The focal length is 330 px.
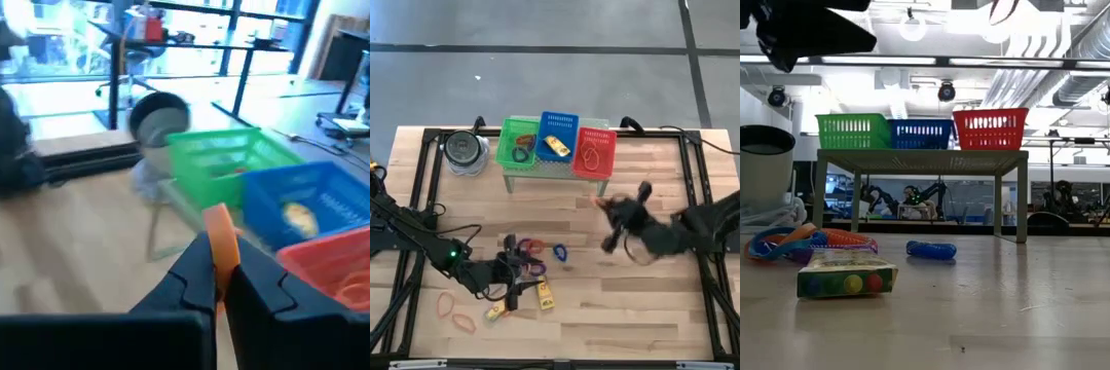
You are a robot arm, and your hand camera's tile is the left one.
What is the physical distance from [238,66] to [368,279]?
4.036 metres

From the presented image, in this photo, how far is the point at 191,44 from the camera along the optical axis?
95.82 inches

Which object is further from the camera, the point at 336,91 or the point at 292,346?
the point at 336,91

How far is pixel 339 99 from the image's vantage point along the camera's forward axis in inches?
166.89

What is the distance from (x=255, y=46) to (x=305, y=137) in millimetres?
939

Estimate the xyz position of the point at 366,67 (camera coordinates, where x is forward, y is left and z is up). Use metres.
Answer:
(3.254, -1.818, 1.180)

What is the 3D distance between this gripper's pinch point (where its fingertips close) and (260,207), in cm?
25.2

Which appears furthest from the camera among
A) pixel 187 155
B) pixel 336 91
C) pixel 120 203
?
pixel 336 91

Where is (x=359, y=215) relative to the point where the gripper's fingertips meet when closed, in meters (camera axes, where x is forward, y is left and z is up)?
(0.287, -0.198, -0.018)

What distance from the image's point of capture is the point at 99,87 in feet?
11.346

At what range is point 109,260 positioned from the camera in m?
0.495

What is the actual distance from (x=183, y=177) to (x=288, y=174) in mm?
129

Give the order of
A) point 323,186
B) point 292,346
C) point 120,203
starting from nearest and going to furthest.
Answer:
point 292,346
point 323,186
point 120,203

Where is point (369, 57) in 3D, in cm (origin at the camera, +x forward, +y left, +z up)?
(335.3, -190.7, 132.3)

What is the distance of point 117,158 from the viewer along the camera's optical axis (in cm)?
71.8

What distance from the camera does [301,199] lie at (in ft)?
1.416

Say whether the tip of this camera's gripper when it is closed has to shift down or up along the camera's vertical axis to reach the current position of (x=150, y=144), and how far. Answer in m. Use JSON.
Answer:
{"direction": "up", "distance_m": 0.085}

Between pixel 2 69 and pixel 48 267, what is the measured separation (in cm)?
31.0

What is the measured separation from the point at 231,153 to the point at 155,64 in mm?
3412

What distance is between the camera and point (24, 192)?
23.53 inches

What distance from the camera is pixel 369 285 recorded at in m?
0.321

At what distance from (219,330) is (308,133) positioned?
303.2 cm

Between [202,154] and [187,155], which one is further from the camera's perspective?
[202,154]

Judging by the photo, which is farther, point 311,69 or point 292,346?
point 311,69

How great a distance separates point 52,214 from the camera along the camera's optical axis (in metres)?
0.562

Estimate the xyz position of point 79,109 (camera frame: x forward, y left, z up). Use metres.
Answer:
(2.972, 0.936, 0.674)

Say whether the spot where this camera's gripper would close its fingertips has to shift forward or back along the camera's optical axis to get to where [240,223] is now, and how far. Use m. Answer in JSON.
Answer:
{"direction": "forward", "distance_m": 0.279}
